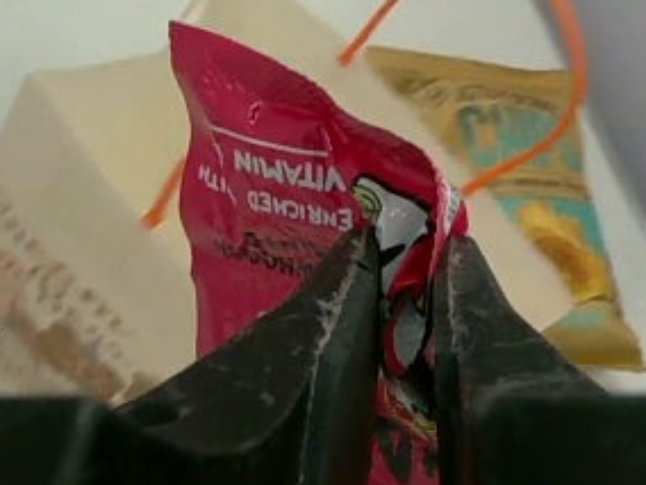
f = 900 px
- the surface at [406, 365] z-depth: 0.137 meters.
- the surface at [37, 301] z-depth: 0.402 meters.
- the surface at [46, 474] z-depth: 0.038 meters.
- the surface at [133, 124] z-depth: 0.316 meters.
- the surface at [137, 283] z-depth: 0.335 meters.
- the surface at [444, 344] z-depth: 0.105 meters.
